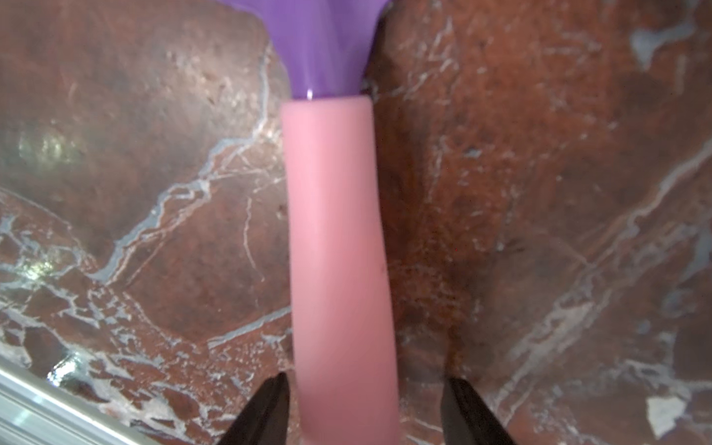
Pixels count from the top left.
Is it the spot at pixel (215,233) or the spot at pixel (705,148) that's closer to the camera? the spot at pixel (705,148)
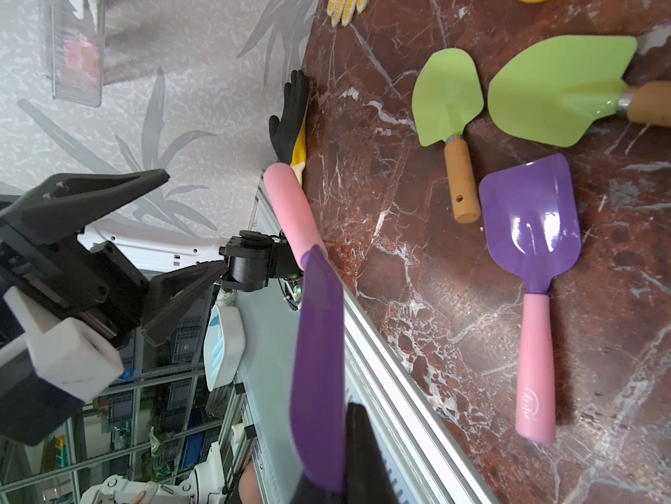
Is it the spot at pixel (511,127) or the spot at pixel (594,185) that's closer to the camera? the spot at pixel (594,185)
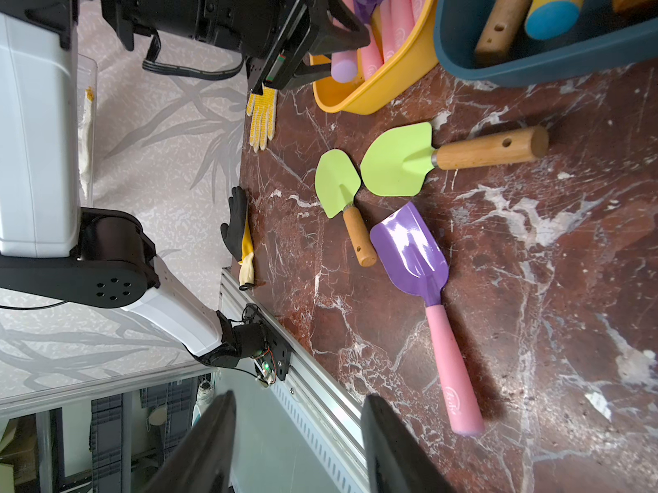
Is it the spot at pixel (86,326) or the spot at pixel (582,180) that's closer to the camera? the spot at pixel (582,180)
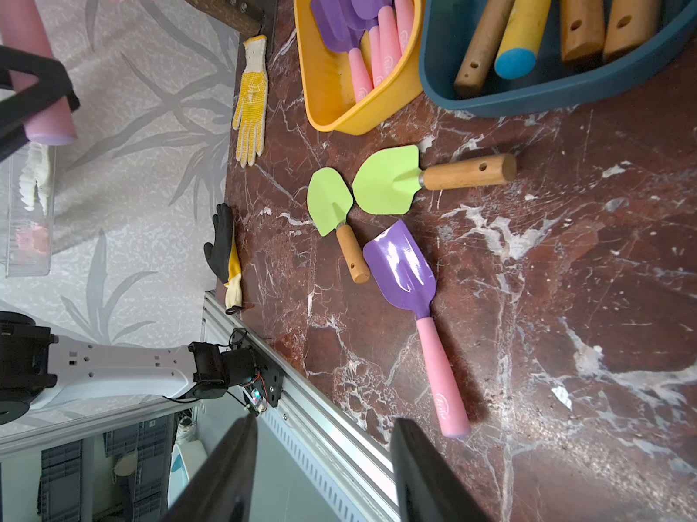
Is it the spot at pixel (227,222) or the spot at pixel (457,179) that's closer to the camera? the spot at pixel (457,179)
